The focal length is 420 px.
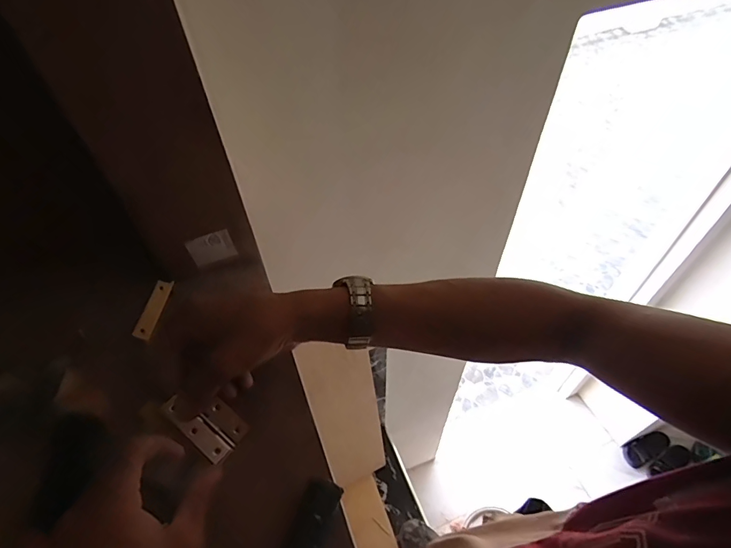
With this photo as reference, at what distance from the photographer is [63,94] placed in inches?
11.96

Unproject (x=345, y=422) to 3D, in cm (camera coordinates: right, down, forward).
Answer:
(-6.2, 47.3, 132.5)

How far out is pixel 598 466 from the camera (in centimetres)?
186.0

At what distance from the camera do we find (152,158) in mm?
361

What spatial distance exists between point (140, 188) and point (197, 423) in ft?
0.707

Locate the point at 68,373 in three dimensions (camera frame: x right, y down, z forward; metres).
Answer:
(-0.281, 0.094, 0.393)

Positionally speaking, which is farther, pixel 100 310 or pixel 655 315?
pixel 100 310

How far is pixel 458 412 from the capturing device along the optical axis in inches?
79.78

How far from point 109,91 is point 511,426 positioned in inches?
82.71

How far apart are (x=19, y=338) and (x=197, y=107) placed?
293mm

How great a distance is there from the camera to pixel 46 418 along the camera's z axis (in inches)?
14.38

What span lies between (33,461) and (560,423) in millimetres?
2069

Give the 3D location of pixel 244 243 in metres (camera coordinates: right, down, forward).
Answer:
(-0.135, -0.034, 0.464)

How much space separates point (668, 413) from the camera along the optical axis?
0.295 metres

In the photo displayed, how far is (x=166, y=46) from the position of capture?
11.92 inches

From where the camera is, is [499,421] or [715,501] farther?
[499,421]

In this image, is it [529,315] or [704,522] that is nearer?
[704,522]

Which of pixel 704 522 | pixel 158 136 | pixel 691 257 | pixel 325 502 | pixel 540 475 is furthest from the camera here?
pixel 540 475

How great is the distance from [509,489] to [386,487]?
962mm

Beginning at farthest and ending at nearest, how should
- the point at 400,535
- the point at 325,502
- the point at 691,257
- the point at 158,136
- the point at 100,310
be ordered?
the point at 691,257 > the point at 400,535 > the point at 100,310 > the point at 158,136 > the point at 325,502

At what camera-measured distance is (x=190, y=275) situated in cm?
46.1

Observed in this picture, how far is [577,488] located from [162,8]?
222.0 cm

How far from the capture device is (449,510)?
1958 mm
